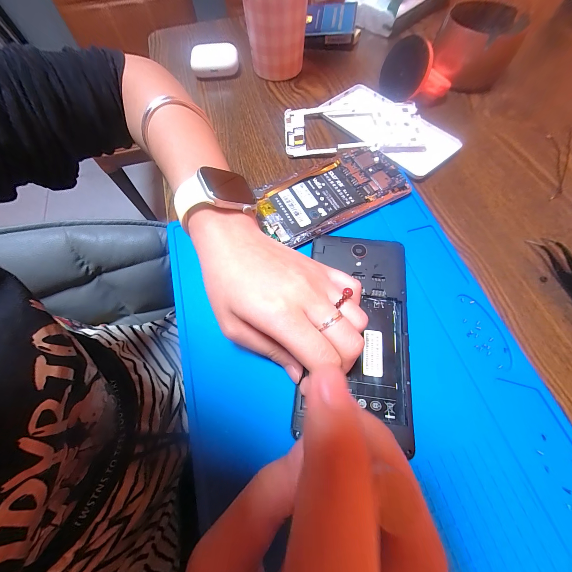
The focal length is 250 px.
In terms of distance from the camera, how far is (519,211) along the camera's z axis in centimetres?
22.2

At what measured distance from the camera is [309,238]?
0.677ft

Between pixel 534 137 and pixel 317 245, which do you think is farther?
pixel 534 137

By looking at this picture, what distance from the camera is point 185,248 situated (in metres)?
0.215

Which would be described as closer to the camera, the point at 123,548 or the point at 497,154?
the point at 497,154

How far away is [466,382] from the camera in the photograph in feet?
0.545

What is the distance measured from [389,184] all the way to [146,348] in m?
0.429

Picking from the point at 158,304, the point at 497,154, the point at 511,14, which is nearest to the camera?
the point at 497,154

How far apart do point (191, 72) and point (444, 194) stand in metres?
0.347

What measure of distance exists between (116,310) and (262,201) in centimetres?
44.1

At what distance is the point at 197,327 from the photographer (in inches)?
7.26

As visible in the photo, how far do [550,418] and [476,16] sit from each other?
0.423 m

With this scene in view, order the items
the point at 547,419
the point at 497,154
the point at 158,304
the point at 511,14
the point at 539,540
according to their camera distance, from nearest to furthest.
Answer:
the point at 539,540 → the point at 547,419 → the point at 497,154 → the point at 511,14 → the point at 158,304

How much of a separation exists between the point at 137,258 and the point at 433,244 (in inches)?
18.21

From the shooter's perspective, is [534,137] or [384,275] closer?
[384,275]

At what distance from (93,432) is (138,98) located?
0.982ft

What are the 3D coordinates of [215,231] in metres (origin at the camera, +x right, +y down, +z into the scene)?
(-0.048, -0.037, 0.167)

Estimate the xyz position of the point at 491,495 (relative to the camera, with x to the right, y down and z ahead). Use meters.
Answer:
(0.118, 0.120, 0.141)

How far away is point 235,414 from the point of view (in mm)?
162

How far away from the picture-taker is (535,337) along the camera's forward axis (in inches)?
7.00

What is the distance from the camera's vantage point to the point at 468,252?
206mm

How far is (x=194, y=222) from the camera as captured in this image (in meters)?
0.170

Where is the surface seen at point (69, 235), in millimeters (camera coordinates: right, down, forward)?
(-352, -82, 400)
